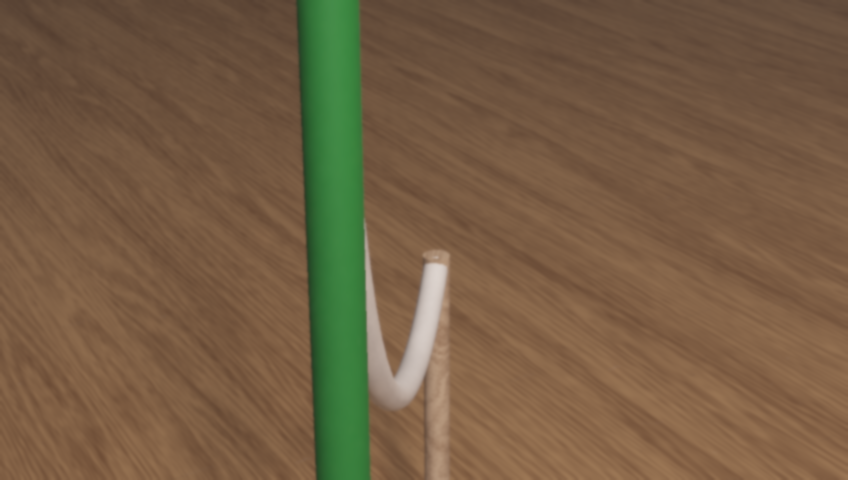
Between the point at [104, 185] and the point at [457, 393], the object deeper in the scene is the point at [104, 185].
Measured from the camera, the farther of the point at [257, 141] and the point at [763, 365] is the point at [257, 141].
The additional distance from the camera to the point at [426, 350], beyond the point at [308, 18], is 23.6 centimetres.
